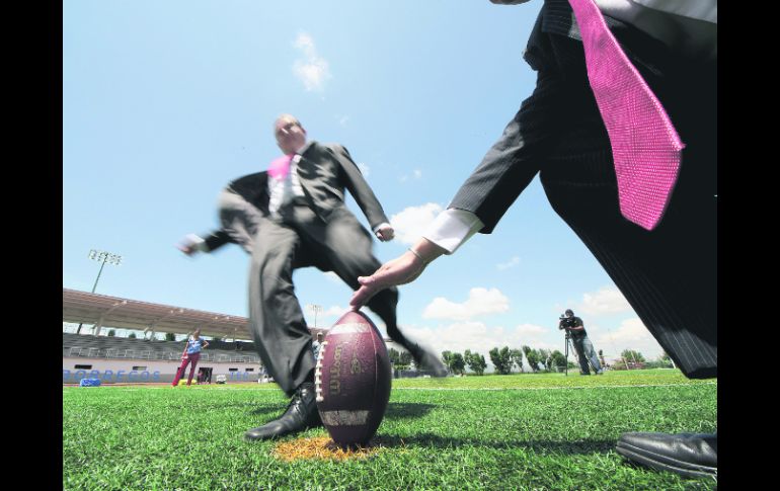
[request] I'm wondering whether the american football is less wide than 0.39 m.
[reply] yes
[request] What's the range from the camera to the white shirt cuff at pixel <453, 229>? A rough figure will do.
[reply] I'd estimate 0.77 m.
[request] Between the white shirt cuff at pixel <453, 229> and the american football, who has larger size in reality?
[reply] The american football wins.
